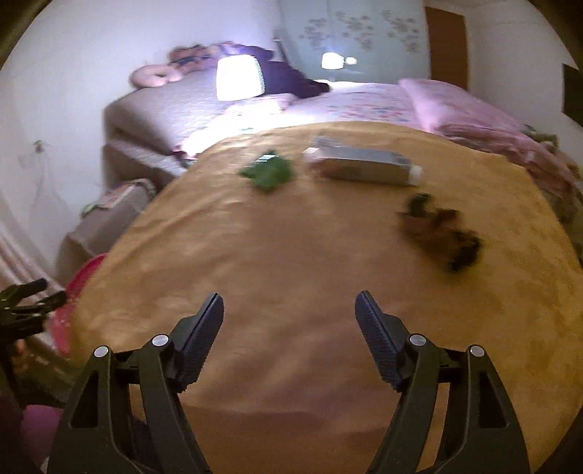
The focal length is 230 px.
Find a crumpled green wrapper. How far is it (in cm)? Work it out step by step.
Pixel: (269, 173)
Edges: (251, 183), (288, 160)
Size in the image = √((288 − 251)² + (183 − 160)²) = 44 px
Real size ≈ 5.0 cm
Depth = focal length × real size ÷ size in the image = 230 × 5.0 ÷ 44 = 26.1 cm
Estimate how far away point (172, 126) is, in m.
0.889
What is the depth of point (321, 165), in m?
0.231
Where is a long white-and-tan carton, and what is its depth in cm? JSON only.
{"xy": [364, 163], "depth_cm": 21.2}
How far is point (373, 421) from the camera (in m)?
0.084
